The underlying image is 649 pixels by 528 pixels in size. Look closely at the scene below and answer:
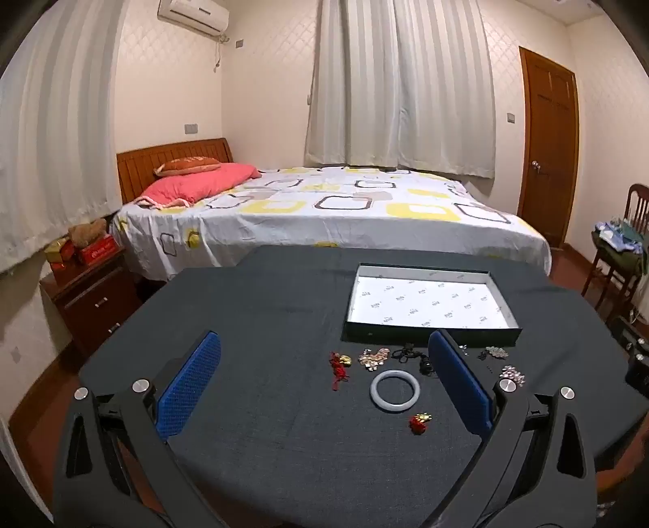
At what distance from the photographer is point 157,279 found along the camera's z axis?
105.0cm

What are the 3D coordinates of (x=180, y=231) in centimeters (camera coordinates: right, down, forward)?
(-61.5, -13.0, 93.8)

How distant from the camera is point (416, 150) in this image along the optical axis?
1.825 metres

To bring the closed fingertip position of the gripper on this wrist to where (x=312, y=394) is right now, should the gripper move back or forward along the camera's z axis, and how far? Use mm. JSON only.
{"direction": "forward", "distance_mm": 181}

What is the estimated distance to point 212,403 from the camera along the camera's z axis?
0.287 meters

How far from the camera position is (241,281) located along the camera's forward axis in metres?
0.582

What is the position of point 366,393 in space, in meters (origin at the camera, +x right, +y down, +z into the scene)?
(0.057, 0.182, 0.310)

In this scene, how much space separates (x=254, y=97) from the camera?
193.3 centimetres

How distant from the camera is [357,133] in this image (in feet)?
6.101

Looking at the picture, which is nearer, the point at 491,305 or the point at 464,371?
the point at 464,371

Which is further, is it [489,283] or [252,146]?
[252,146]

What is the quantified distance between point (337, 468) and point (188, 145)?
7.100ft

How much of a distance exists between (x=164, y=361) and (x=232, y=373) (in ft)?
0.455

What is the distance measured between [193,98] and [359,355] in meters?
2.336

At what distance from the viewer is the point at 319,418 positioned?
276 mm

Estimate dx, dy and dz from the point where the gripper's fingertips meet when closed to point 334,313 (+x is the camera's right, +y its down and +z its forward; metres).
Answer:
(0.018, 0.063, 0.343)

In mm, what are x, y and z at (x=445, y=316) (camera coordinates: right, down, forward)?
(234, 105, 439)

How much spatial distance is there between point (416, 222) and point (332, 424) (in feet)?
2.114

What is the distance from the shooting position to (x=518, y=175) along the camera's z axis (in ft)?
5.698

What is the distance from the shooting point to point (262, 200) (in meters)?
1.088

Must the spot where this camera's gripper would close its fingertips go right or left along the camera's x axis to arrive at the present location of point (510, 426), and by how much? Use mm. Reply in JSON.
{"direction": "right", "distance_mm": 52}

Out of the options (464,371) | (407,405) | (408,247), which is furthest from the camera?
(408,247)

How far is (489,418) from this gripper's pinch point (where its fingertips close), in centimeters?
9.4

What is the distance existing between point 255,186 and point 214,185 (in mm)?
261

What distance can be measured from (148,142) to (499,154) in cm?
287.0

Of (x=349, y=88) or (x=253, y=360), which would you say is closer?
(x=253, y=360)

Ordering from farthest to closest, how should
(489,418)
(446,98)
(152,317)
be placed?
(446,98) → (152,317) → (489,418)
